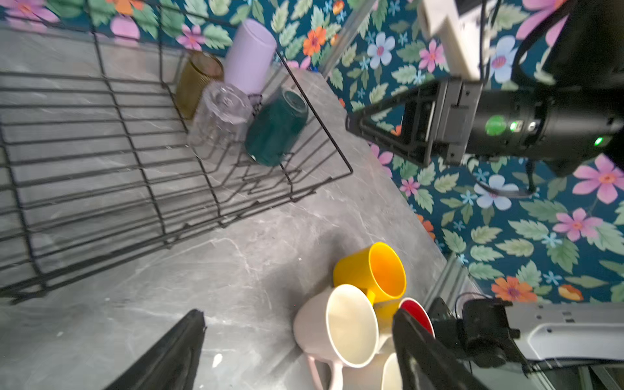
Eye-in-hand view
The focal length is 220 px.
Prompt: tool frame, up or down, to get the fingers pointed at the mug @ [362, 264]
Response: down

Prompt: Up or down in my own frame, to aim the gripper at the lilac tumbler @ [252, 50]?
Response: up

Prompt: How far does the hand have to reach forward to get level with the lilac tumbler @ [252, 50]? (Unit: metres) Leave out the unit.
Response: 0.345

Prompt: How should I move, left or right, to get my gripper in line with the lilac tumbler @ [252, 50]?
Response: left

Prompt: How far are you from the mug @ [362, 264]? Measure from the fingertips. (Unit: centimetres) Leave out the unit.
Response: 26.4

